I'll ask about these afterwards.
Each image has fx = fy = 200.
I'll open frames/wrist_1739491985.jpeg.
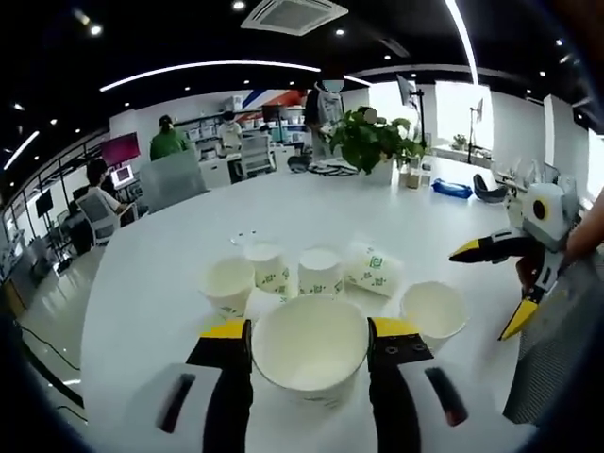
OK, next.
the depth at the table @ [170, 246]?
around 457 mm
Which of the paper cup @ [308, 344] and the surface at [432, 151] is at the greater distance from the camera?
the surface at [432, 151]
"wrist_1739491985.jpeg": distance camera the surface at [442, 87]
around 3479 mm
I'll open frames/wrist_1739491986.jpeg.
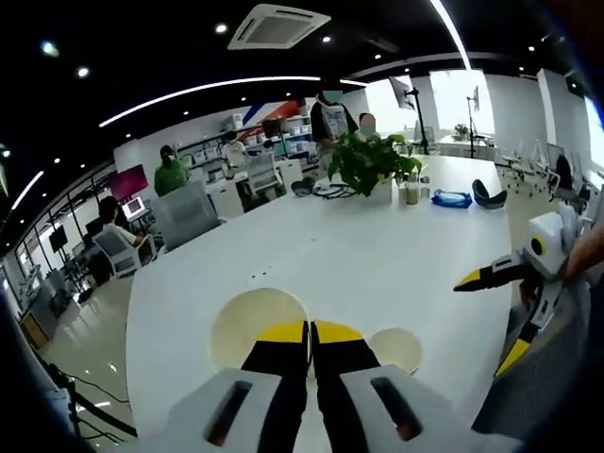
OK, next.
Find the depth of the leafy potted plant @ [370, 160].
around 672 mm
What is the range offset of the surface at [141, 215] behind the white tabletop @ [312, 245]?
around 1378 mm
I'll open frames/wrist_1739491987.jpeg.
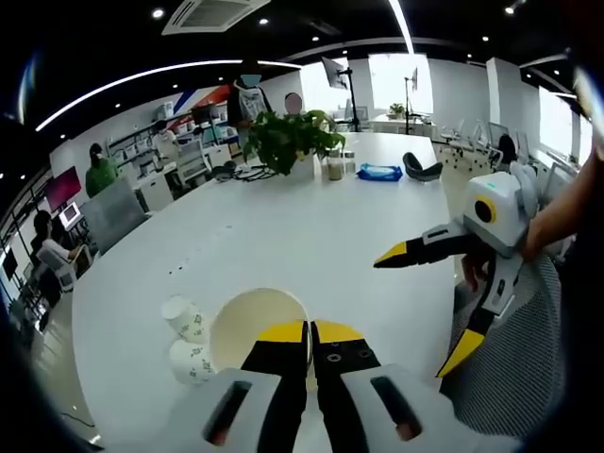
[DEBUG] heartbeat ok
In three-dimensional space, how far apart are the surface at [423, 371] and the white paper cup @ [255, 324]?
around 242 mm
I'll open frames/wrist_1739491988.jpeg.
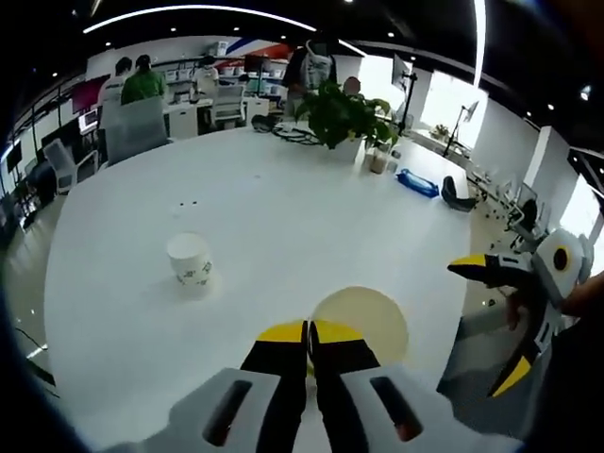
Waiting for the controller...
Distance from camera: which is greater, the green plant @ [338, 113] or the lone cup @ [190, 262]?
the green plant
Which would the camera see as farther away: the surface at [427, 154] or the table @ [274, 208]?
the surface at [427, 154]
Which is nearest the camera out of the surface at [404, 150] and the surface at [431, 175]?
the surface at [431, 175]
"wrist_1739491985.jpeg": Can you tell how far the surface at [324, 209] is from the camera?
around 577 mm
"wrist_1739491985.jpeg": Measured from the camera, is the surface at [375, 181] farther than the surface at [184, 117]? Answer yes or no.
no
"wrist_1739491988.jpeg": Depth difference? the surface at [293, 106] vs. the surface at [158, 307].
around 1098 mm
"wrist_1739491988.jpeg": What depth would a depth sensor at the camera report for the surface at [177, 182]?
around 476 mm
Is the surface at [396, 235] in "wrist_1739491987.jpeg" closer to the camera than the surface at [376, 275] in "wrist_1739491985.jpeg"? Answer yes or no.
no
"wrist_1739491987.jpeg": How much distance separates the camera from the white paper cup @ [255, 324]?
around 124 mm
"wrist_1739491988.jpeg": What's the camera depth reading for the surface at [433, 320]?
around 265 mm
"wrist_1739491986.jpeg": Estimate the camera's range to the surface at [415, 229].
around 561 mm
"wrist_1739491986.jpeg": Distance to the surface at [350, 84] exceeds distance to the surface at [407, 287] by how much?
around 4792 mm
